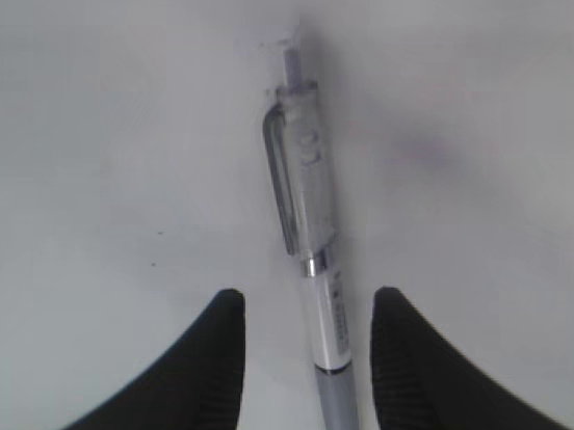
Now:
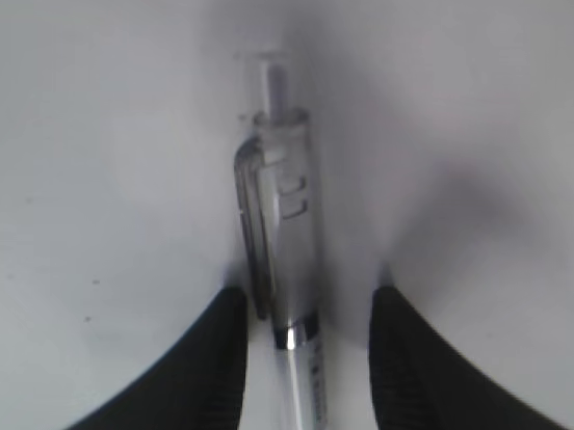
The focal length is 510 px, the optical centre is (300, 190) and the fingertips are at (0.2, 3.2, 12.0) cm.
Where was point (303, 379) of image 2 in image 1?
[325, 300]
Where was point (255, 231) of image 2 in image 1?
[281, 178]
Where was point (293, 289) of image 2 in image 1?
[313, 224]
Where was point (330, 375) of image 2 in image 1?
[348, 300]
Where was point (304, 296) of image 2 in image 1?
[322, 230]
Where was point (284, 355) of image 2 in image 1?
[308, 281]
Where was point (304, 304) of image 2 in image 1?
[322, 237]
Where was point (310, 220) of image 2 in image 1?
[324, 168]
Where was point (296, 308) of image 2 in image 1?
[317, 240]
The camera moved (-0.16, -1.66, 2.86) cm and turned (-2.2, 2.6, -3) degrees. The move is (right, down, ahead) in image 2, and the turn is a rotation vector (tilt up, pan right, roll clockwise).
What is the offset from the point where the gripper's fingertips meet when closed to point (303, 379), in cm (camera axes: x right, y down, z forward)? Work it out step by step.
In image 1: (325, 300)
Lens distortion: small
Corrected for the turn = (325, 300) rotated by (2.2, -2.6, 3) degrees = (297, 280)
Shift in y = 280 - 379 = -99 px
Pixels from centre = 280 - 190 = 90 px
Depth = (focal length × move down - pixels from centre × move ahead) / shift = (510 × (-1.66) - 90 × 2.86) / (-99) = (-846.6 - 257.4) / (-99) = -1104 / (-99) = 11.2 cm
Right of the camera = (x - centre x) × depth / focal length = (303 - 300) × 11.2 / 510 = 0.1 cm
Down from the camera = (y - centre y) × depth / focal length = (379 - 190) × 11.2 / 510 = 4.2 cm
Offset = (right, down, depth) - fingertips = (0.1, 4.2, 11.2) - (0.2, 3.2, 12.0) = (-0.1, 1.0, -0.8) cm
Between the fingers? yes
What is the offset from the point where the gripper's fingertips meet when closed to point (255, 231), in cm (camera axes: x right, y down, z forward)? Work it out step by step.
In image 1: (281, 178)
Lens distortion: small
Corrected for the turn = (281, 178) rotated by (2.2, -2.6, 3) degrees = (259, 157)
Shift in y = 157 - 231 = -74 px
Pixels from centre = 157 - 190 = -33 px
Depth = (focal length × move down - pixels from centre × move ahead) / shift = (510 × (-1.66) - (-33) × 2.86) / (-74) = (-846.6 - (-94.38)) / (-74) = -752.22 / (-74) = 10.2 cm
Right of the camera = (x - centre x) × depth / focal length = (255 - 300) × 10.2 / 510 = -0.9 cm
Down from the camera = (y - centre y) × depth / focal length = (231 - 190) × 10.2 / 510 = 0.8 cm
Offset = (right, down, depth) - fingertips = (-0.9, 0.8, 10.2) - (0.2, 3.2, 12.0) = (-1.1, -2.4, -1.8) cm
Between the fingers? no
